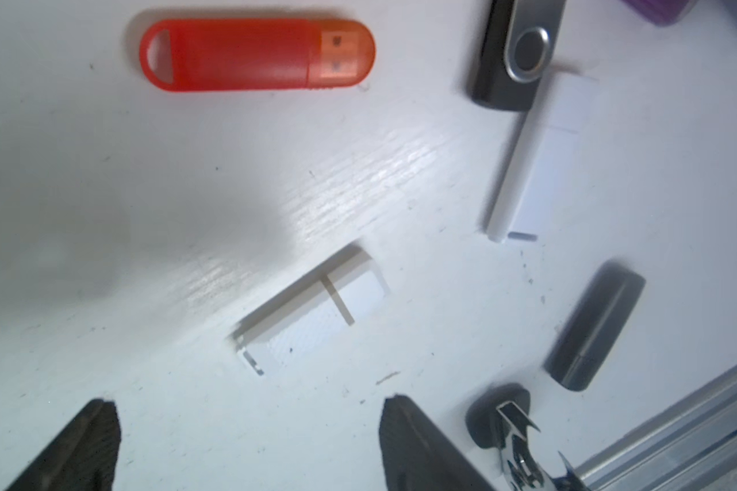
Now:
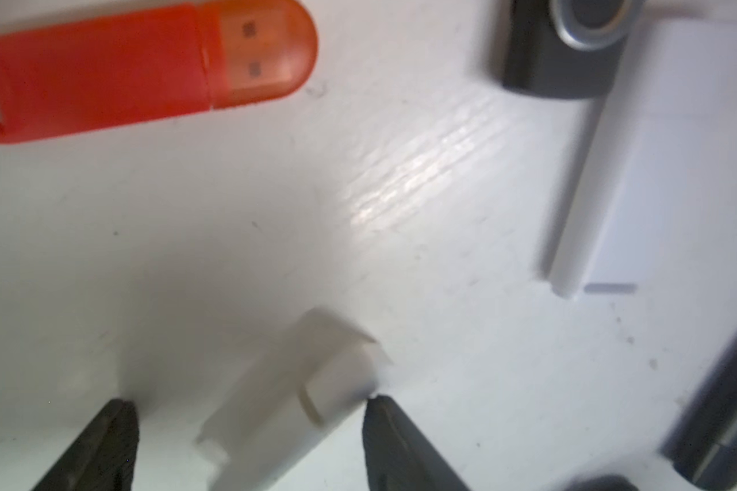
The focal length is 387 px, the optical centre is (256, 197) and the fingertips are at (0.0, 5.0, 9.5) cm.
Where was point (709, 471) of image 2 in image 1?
[572, 375]
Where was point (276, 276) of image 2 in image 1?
[318, 212]
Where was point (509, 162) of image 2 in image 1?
[470, 150]
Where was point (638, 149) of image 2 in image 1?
[544, 147]
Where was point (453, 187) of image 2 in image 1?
[436, 162]
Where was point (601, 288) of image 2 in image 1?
[518, 235]
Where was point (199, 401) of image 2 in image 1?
[246, 296]
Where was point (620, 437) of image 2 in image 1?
[520, 353]
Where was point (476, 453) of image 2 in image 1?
[430, 360]
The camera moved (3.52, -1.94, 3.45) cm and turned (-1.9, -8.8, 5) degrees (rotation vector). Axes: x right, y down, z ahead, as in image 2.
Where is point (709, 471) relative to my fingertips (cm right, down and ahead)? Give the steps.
Match in image 1: (572, 375)
Lens distortion: small
Without the rotation = (572, 375) rotated by (1.9, 8.8, -5) degrees = (697, 352)
Shift in y = 352 − 471 = -119 px
Pixels from centre = 352 − 197 = 155 px
Depth = (focal length × move down − pixels from centre × move ahead) / shift = (387 × (-1.94) − 155 × 3.45) / (-119) = (-750.78 − 534.75) / (-119) = -1285.53 / (-119) = 10.8 cm
Right of the camera ≈ 12.7 cm
Down from the camera ≈ 7.2 cm
Offset = (right, down, depth) − fingertips = (12.7, 7.2, 10.8) − (0.0, 5.0, 9.5) = (12.7, 2.2, 1.3) cm
If I closed now, would that point be between the fingertips? no
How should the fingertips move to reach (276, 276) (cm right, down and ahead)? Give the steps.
Match in image 1: (318, 212)
Lens distortion: small
Without the rotation = (318, 212) rotated by (1.9, 8.8, -5) degrees = (381, 191)
Shift in x = 381 − 276 = 105 px
Pixels from centre = 381 − 256 = 125 px
Depth = (focal length × move right − pixels from centre × move ahead) / shift = (387 × 3.52 − 125 × 3.45) / 105 = (1362.24 − 431.25) / 105 = 930.99 / 105 = 8.9 cm
Right of the camera = (x − centre x) × depth / focal length = (276 − 256) × 8.9 / 387 = 0.5 cm
Down from the camera = (y − centre y) × depth / focal length = (276 − 197) × 8.9 / 387 = 1.8 cm
Offset = (right, down, depth) − fingertips = (0.5, 1.8, 8.9) − (0.0, 5.0, 9.5) = (0.5, -3.2, -0.6) cm
If I closed now, would that point be between the fingertips? no
